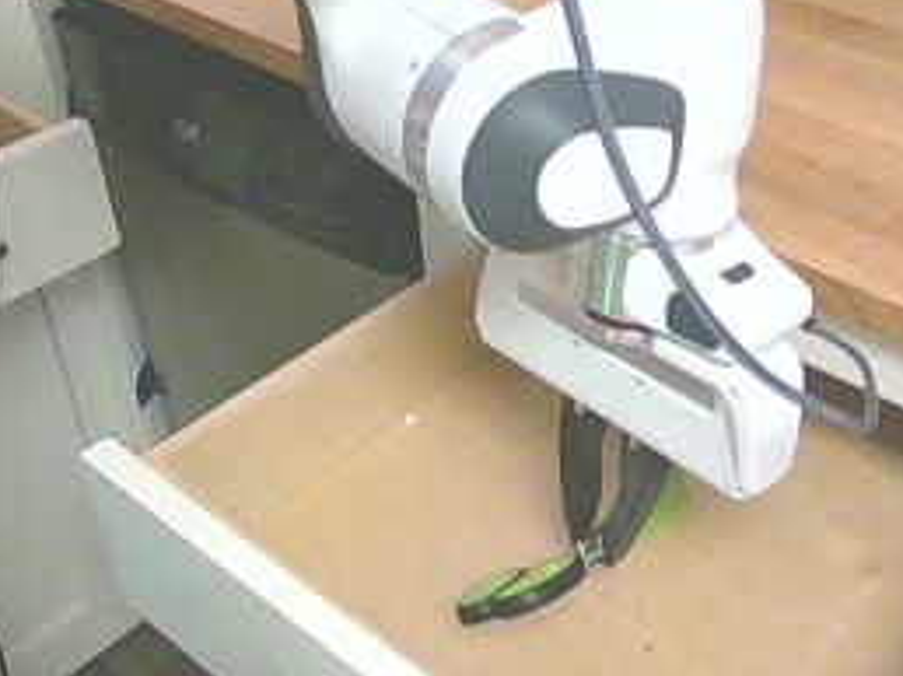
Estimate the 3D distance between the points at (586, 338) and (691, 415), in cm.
7.3
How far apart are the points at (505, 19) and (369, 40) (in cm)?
6.5
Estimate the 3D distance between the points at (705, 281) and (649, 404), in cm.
8.5
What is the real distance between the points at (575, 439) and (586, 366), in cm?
5.5
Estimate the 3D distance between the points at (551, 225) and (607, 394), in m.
0.173
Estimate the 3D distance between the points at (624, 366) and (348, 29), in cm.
22.0
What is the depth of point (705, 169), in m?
0.623
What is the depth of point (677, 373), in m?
0.667
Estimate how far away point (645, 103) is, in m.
0.566
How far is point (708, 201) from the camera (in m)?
0.635
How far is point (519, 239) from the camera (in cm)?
56.3
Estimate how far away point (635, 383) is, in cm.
68.6
